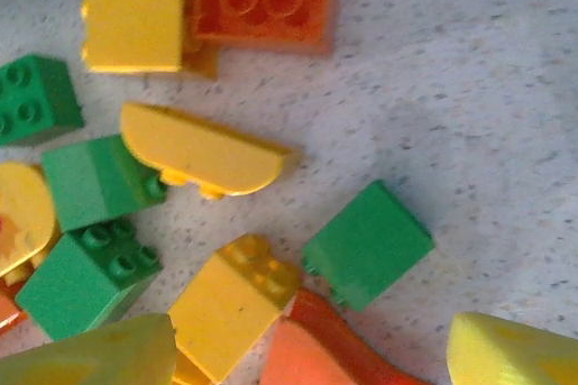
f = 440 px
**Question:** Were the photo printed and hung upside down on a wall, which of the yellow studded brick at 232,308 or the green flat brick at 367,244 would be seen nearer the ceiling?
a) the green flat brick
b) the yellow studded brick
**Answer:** b)

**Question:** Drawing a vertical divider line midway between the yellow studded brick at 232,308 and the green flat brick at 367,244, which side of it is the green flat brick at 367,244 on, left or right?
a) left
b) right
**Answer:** b)

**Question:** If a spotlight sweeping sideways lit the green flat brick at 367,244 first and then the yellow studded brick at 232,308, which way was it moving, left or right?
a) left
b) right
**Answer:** a)

